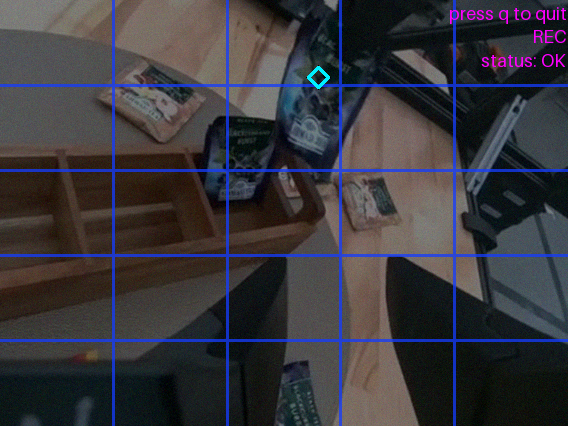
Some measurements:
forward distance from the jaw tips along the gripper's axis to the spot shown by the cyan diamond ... 0.123m
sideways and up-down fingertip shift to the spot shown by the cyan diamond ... Left by 0.002m, up by 0.041m
